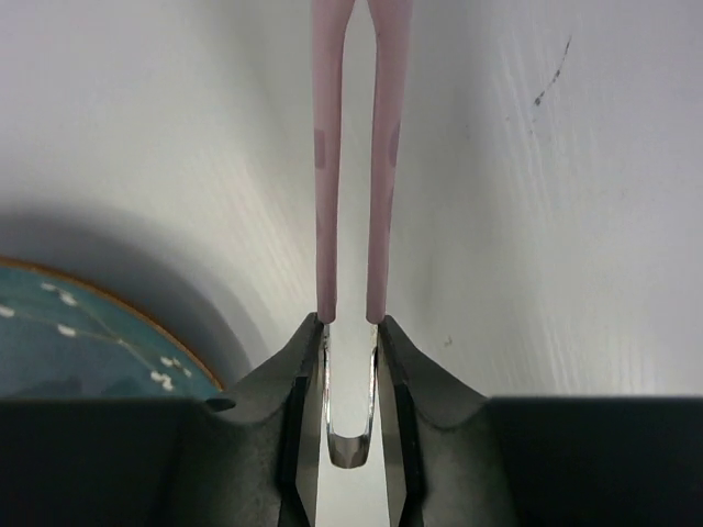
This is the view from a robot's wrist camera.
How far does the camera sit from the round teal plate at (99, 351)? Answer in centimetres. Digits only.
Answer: 23.4
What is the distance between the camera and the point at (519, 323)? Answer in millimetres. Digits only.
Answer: 212
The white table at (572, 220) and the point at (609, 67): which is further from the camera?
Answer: white table at (572, 220)
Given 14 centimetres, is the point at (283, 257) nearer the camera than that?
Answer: nope
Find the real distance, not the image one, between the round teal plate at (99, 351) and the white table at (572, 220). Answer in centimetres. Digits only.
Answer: 24.8
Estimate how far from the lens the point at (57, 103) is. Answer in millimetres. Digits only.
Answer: 175
